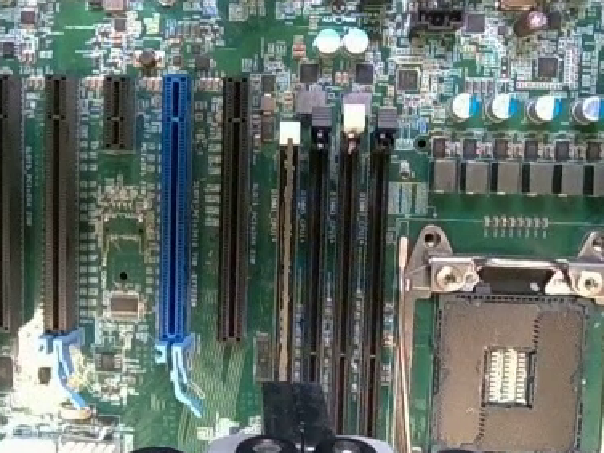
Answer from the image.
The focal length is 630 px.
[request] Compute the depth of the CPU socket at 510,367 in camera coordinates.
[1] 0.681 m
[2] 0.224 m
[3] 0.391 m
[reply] 2
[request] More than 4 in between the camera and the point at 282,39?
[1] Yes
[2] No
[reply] 1
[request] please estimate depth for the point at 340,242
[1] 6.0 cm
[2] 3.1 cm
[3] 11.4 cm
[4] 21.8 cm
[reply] 4
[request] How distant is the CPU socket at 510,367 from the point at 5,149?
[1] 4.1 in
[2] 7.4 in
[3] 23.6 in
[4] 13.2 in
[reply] 2
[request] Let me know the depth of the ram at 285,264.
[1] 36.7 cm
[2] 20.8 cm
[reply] 2
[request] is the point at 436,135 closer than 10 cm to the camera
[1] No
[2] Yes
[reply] 1
